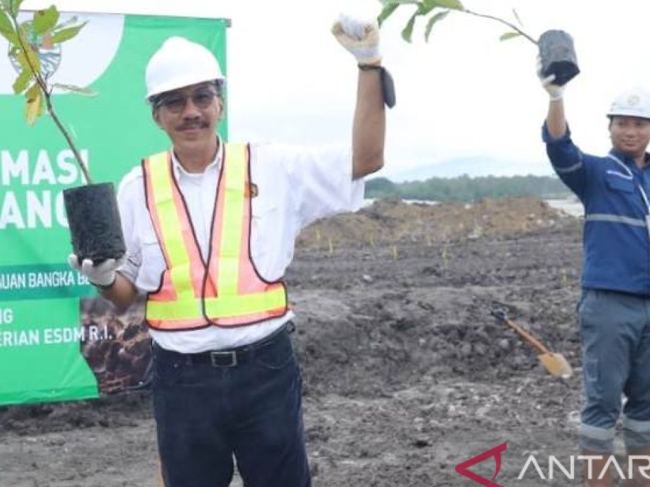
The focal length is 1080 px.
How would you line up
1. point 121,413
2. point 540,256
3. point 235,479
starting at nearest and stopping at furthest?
point 235,479 → point 121,413 → point 540,256

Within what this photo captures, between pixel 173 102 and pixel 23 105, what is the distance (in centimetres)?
310

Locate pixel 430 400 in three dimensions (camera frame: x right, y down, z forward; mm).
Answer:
(748, 1113, 7690)

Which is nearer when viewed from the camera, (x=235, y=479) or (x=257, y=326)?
(x=257, y=326)

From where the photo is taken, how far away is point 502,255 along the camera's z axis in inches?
782

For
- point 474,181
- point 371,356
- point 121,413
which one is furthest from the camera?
point 474,181

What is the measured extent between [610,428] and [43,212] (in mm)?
3306

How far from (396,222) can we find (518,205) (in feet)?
13.6

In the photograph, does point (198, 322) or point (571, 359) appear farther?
point (571, 359)

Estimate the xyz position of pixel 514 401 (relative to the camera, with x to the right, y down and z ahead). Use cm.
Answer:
(132, 110, 761)

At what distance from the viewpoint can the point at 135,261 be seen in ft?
11.4

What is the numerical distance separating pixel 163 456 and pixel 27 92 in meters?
1.26

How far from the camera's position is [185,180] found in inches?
134

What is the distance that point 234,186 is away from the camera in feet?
11.0

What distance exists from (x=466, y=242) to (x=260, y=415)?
21.4m

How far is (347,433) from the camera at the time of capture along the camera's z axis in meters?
6.75

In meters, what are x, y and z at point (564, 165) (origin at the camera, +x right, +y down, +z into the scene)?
(1.09, -0.36, 4.97)

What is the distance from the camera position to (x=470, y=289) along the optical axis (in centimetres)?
1113

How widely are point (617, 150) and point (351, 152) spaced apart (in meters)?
2.25

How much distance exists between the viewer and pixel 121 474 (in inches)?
234

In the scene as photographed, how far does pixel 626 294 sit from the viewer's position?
4.99 m

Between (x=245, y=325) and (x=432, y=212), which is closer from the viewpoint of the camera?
(x=245, y=325)

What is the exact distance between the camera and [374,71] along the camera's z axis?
3.27 metres
